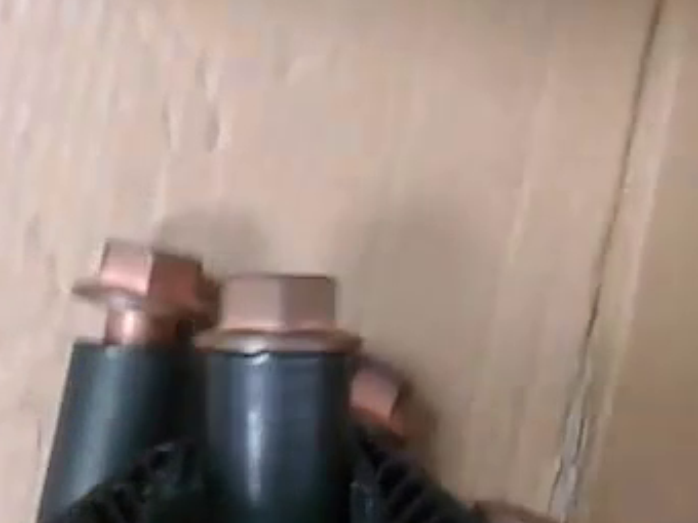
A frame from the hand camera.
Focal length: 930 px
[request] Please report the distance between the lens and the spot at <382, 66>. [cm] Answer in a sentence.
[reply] From the viewpoint of this photo, the spot at <382, 66> is 14.3 cm away.
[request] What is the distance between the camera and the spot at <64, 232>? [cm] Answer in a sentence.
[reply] The distance from the camera to the spot at <64, 232> is 14.2 cm.
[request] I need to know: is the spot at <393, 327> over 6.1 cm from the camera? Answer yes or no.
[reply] yes
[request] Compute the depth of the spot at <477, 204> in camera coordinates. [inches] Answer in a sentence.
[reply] The range from the camera to the spot at <477, 204> is 5.6 in.
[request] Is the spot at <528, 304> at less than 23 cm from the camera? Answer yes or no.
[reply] yes
